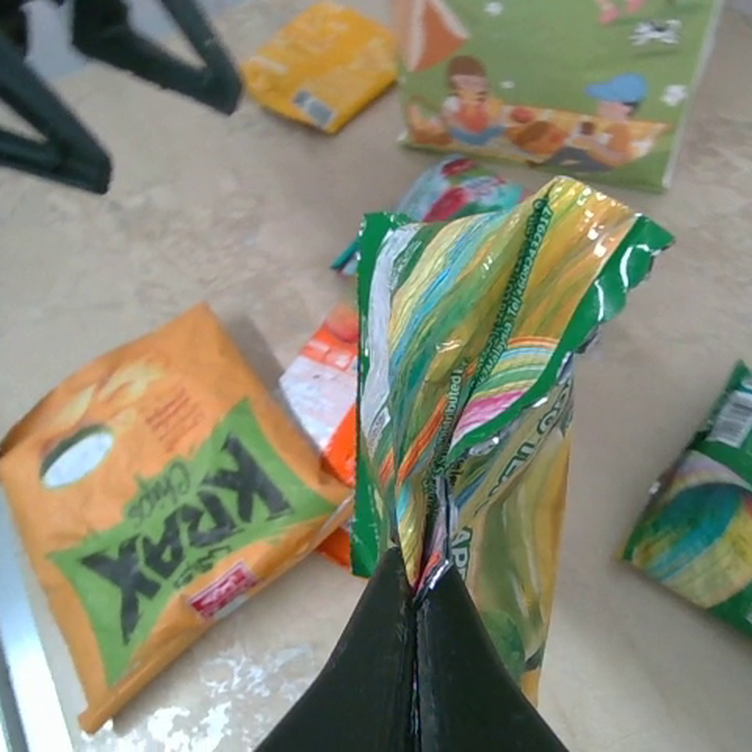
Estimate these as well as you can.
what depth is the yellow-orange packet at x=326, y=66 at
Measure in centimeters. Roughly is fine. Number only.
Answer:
54
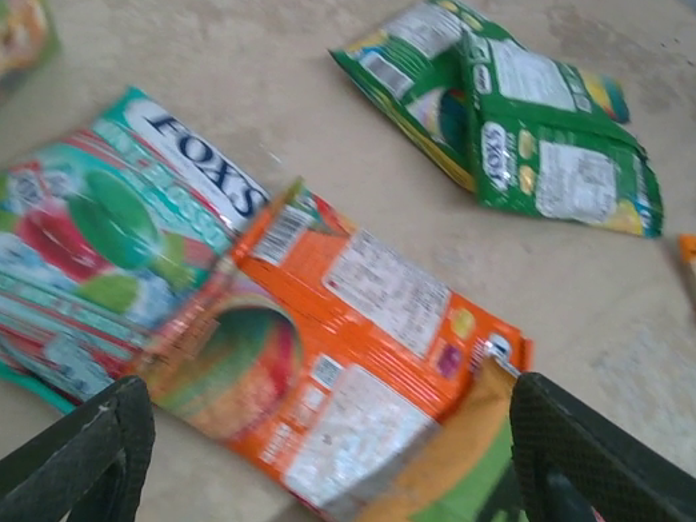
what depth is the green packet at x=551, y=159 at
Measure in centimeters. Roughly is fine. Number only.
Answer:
33
